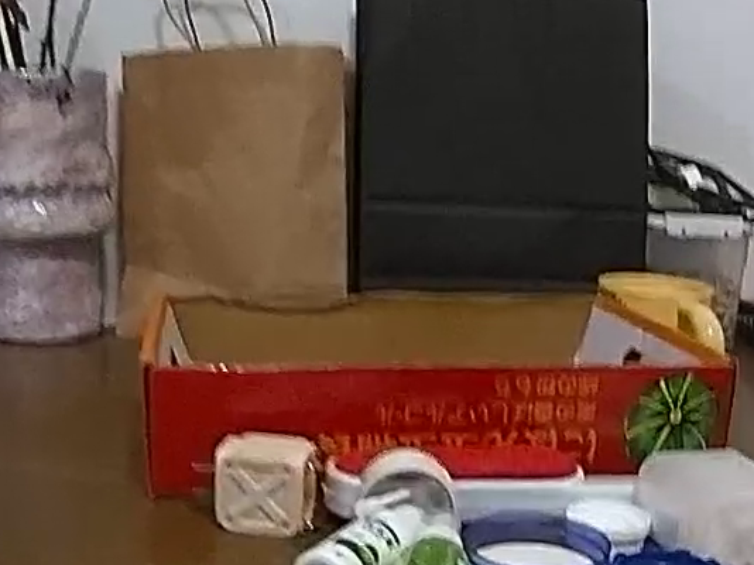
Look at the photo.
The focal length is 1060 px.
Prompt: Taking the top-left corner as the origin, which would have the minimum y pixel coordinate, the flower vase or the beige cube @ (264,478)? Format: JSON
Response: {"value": "the flower vase"}

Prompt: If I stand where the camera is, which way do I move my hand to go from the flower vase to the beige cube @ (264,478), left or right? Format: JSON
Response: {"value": "right"}

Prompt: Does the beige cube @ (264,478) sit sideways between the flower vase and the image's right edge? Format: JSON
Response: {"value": "yes"}

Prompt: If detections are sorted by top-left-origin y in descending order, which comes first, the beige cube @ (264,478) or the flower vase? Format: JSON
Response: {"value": "the beige cube"}

